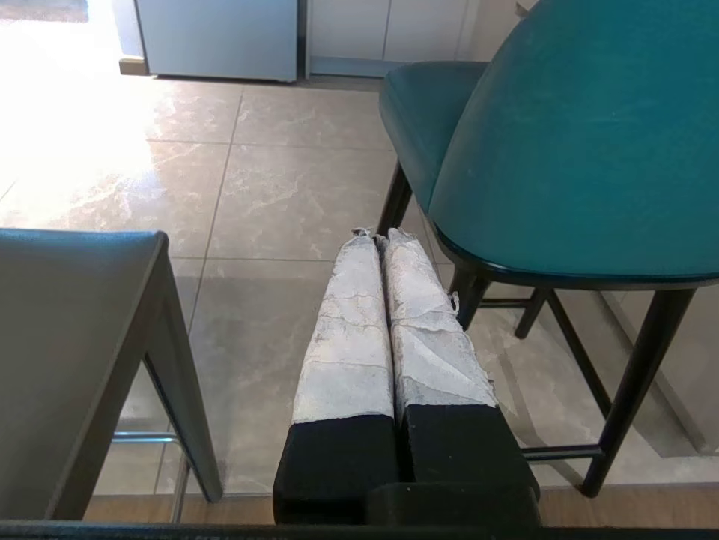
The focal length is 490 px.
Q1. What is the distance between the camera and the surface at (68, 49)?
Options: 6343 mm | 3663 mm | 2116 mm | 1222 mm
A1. 2116 mm

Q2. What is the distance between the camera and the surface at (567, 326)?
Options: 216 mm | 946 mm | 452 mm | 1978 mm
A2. 946 mm

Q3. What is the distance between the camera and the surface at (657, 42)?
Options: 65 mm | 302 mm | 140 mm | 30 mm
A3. 302 mm

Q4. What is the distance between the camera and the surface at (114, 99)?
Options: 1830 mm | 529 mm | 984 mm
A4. 1830 mm

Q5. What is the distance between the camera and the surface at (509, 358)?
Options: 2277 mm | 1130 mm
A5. 1130 mm

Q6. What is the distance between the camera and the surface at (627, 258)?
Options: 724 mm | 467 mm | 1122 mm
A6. 467 mm

